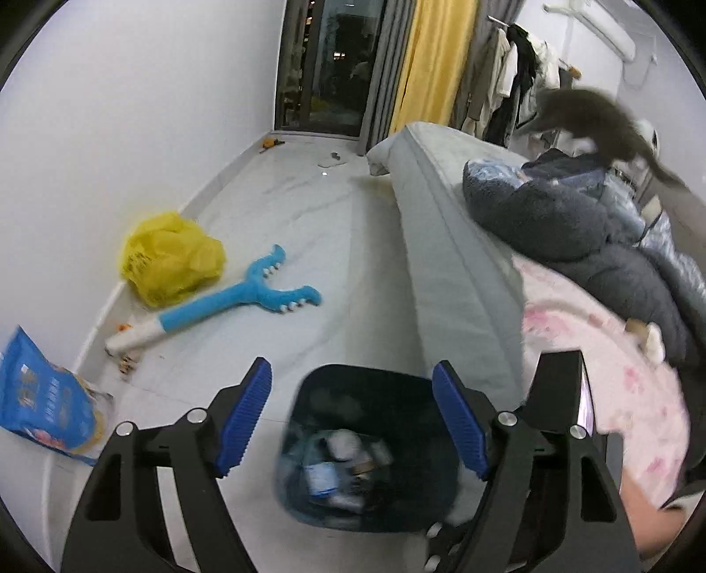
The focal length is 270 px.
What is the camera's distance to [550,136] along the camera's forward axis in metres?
1.370

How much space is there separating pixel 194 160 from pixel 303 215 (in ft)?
1.790

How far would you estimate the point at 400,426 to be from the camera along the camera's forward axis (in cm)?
46.9

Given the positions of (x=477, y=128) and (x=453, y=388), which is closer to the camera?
(x=453, y=388)

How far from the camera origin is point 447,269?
462 millimetres

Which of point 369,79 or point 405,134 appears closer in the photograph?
point 405,134

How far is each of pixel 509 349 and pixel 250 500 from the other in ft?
1.777

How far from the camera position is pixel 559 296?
26.7 centimetres

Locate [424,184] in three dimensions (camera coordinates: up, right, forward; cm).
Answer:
(29.1, 19.5, 66.8)

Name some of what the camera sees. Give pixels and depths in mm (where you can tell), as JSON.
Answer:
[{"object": "bed", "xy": [446, 264], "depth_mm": 471}, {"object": "yellow plastic bag", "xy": [170, 258], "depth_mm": 634}, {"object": "blue forked plush toy", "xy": [247, 298], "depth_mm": 728}, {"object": "dark teal bin", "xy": [369, 375], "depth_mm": 370}, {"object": "blue pouch", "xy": [40, 401]}]

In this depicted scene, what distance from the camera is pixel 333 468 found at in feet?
1.536

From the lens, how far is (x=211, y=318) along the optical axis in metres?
0.695

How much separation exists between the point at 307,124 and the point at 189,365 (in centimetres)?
206.2

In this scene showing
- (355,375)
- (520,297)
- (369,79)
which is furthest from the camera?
(369,79)

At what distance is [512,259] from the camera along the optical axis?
326 millimetres

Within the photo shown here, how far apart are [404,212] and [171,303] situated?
743mm

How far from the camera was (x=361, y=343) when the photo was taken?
0.715 meters

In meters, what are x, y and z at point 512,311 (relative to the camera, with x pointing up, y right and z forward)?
(-0.023, 0.196, 0.289)
